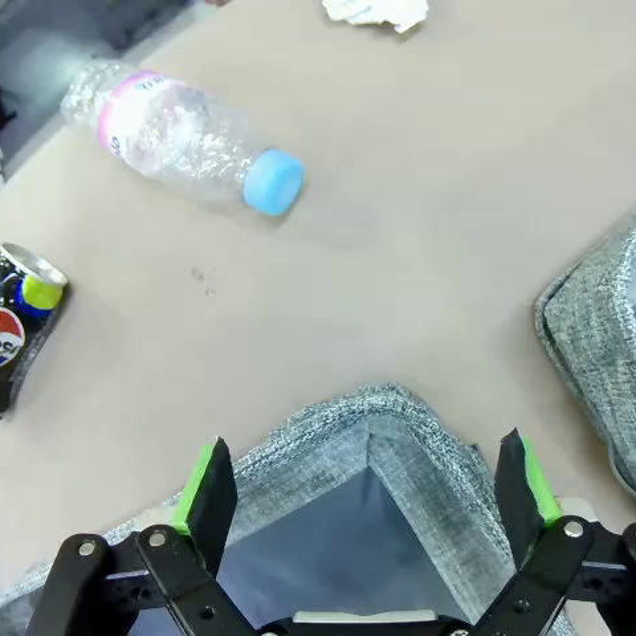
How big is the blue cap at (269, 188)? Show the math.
True span ~ 3.1 cm
Edges: (259, 210), (287, 154)
Span in the image = sqrt((287 - 259)**2 + (210 - 154)**2) = 63 px
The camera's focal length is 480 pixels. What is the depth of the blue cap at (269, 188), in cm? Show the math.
Distance from the camera = focal length * true span / span in the image = 480 * 3.1 / 63 = 23.6 cm
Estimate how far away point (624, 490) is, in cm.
21.4
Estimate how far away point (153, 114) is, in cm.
22.7
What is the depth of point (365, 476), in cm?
23.0
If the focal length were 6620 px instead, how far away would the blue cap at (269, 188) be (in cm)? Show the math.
Distance from the camera = focal length * true span / span in the image = 6620 * 3.1 / 63 = 325.7 cm
